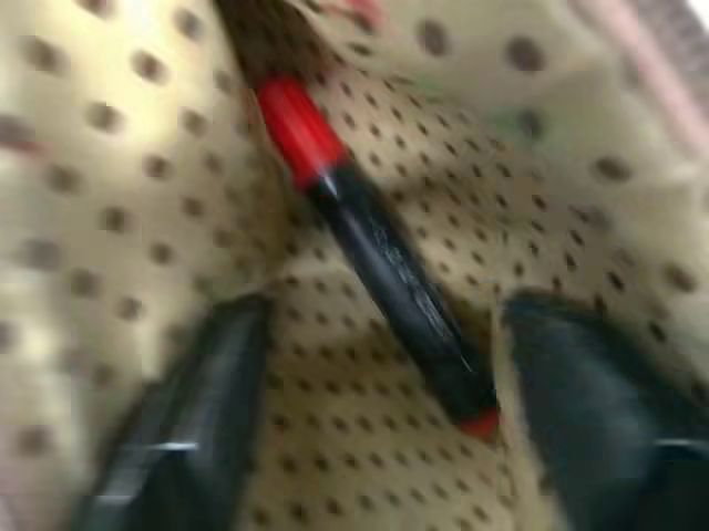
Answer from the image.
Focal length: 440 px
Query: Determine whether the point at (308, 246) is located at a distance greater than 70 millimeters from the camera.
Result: yep
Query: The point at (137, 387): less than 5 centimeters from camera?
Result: nope
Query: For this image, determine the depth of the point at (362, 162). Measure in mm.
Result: It's 137 millimeters away.
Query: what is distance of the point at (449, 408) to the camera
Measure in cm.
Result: That's 13.1 centimeters.
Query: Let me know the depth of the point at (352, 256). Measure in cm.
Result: Estimated at 13.5 centimeters.
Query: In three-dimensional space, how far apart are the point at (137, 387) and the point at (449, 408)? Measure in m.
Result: The distance is about 0.092 meters.
